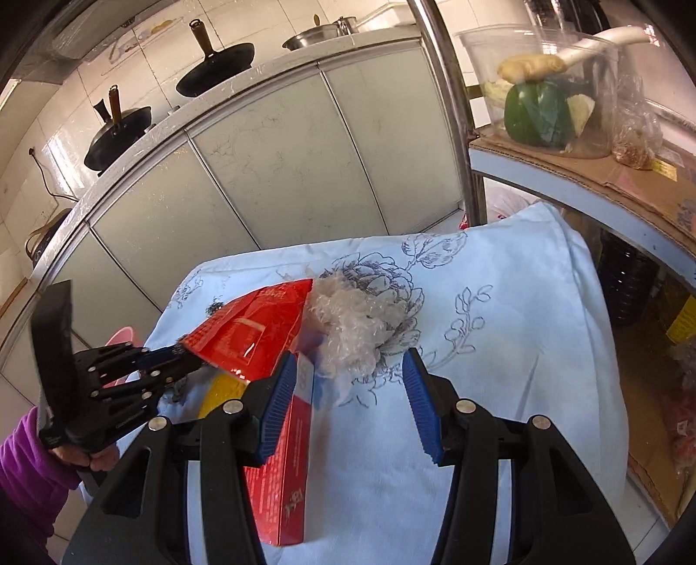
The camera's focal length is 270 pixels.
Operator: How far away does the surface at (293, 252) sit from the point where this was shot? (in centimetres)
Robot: The surface at (293, 252) lies at roughly 29.9 centimetres from the camera.
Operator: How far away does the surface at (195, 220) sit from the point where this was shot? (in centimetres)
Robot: The surface at (195, 220) lies at roughly 63.6 centimetres from the camera.
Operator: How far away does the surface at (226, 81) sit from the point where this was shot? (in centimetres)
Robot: The surface at (226, 81) lies at roughly 46.6 centimetres from the camera.
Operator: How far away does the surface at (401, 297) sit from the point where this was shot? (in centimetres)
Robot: The surface at (401, 297) lies at roughly 21.4 centimetres from the camera.
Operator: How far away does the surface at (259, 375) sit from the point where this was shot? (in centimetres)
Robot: The surface at (259, 375) lies at roughly 15.6 centimetres from the camera.
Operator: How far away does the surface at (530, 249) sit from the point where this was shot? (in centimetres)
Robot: The surface at (530, 249) lies at roughly 17.0 centimetres from the camera.
